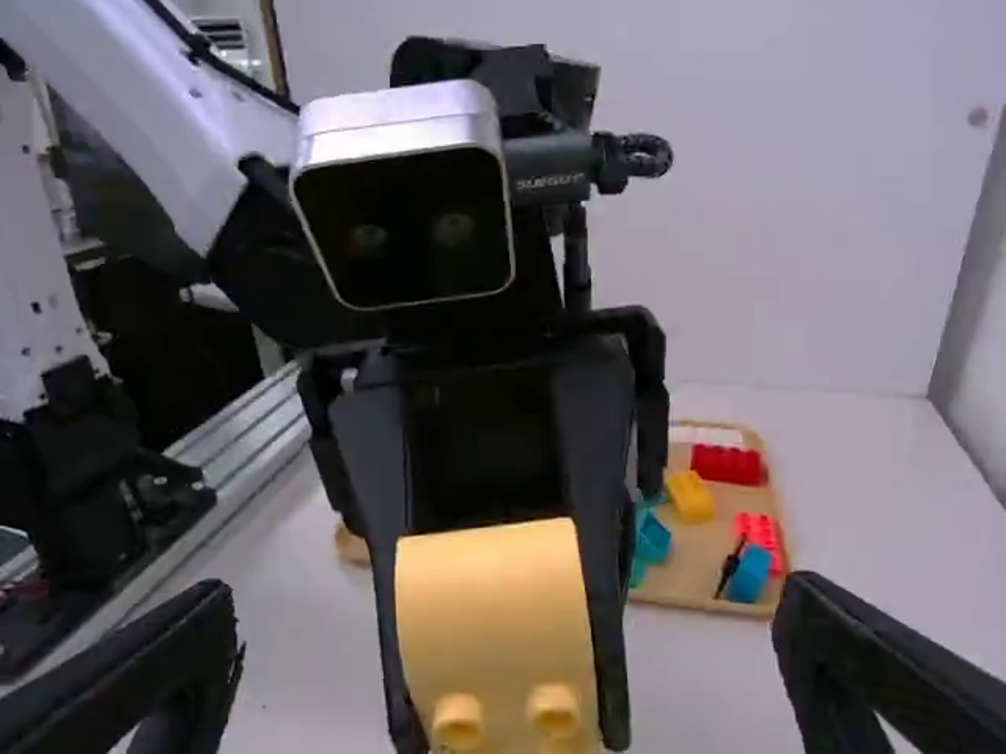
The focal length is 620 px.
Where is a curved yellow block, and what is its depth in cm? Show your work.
Pixel: (492, 619)
Opposite edges: (401, 656), (590, 634)
Size in the image = √((590 − 401)² + (656 − 634)²) = 190 px
Real size ≈ 3.2 cm
Depth = focal length × real size ÷ size in the image = 620 × 3.2 ÷ 190 = 10.4 cm
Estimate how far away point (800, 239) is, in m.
0.690
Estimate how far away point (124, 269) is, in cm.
117.4
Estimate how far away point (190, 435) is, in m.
0.675
